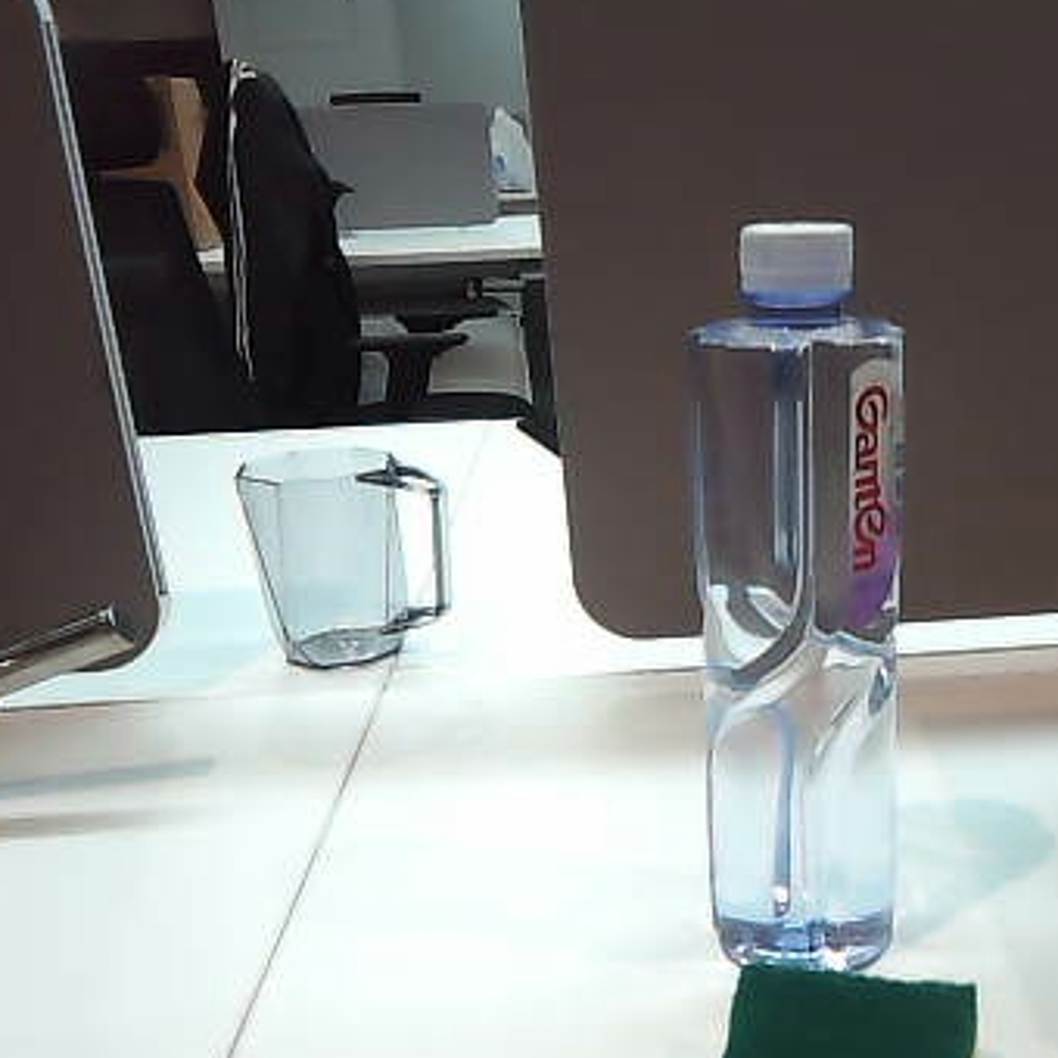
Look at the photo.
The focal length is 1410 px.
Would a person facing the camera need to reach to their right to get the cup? Yes.
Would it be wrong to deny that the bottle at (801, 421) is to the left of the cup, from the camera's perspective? No.
